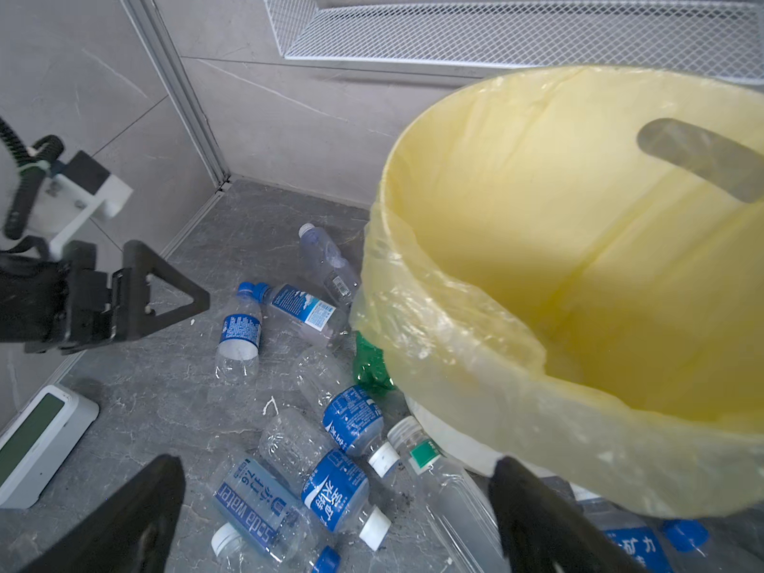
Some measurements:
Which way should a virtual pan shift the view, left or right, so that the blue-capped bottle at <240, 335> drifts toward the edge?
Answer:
right
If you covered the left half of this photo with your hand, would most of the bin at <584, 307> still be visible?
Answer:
yes
